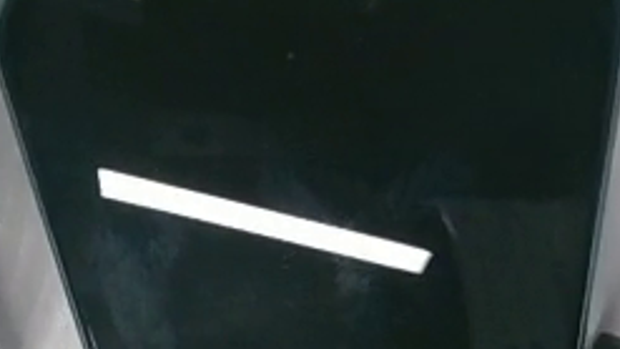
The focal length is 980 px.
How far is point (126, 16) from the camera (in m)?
0.11
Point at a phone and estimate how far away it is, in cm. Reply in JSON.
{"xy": [317, 134], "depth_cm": 11.6}
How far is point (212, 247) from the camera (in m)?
0.13
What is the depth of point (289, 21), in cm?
10.8
